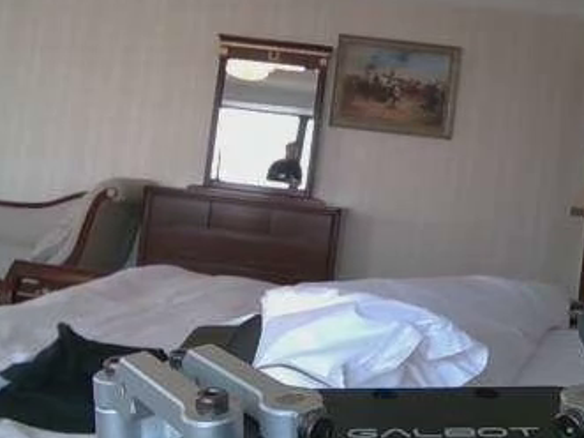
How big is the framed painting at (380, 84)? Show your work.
Actual size: about 75.8 cm
Edge pixels: (335, 80), (454, 93)
Size in the image = sqrt((454 - 335)^2 + (93 - 80)^2) = 120 px
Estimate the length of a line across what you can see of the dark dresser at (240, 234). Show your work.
Actual size: about 110.7 cm
Edge pixels: (143, 223), (336, 246)
Size in the image = sqrt((336 - 143)^2 + (246 - 223)^2) = 194 px
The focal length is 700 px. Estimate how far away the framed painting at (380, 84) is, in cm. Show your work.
Distance = focal length * actual size / size in the image = 700 * 75.8 / 120 = 442.2 cm
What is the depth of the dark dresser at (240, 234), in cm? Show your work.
Distance = focal length * actual size / size in the image = 700 * 110.7 / 194 = 399.4 cm
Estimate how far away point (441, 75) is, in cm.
440.8
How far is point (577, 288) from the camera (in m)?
4.333
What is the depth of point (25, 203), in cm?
437.2
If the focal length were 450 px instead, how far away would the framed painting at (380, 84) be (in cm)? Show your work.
Distance = focal length * actual size / size in the image = 450 * 75.8 / 120 = 284.2 cm
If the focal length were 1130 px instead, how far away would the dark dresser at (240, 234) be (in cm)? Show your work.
Distance = focal length * actual size / size in the image = 1130 * 110.7 / 194 = 644.8 cm
